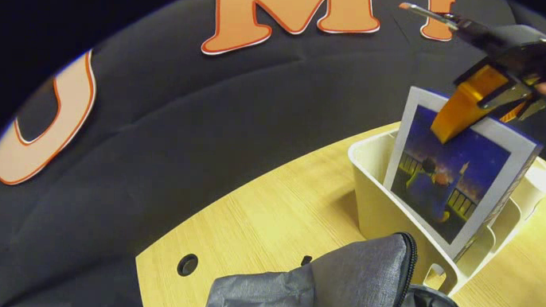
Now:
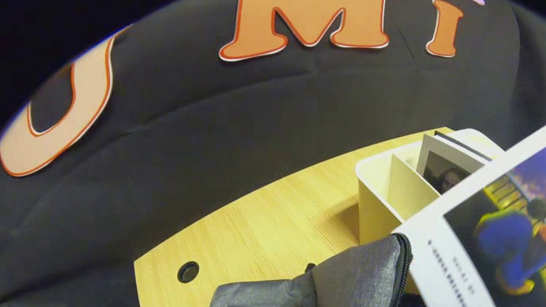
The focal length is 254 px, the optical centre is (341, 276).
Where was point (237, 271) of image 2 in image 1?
[236, 262]
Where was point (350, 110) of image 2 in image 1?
[345, 94]
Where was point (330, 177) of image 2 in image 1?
[329, 163]
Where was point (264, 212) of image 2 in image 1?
[262, 202]
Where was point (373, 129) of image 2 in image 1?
[371, 113]
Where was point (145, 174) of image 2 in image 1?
[139, 171]
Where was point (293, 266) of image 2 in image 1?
[291, 256]
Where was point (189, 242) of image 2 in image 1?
[188, 235]
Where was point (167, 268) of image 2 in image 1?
[167, 262]
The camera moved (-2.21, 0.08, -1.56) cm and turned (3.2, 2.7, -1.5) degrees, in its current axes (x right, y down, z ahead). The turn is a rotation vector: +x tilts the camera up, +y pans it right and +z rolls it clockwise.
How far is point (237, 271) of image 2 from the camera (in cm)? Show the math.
In image 1: (236, 262)
Lens distortion: too large to triangulate
Depth ≈ 47.6 cm
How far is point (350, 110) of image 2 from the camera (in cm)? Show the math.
In image 1: (345, 94)
Lens distortion: too large to triangulate
Depth ≈ 51.6 cm
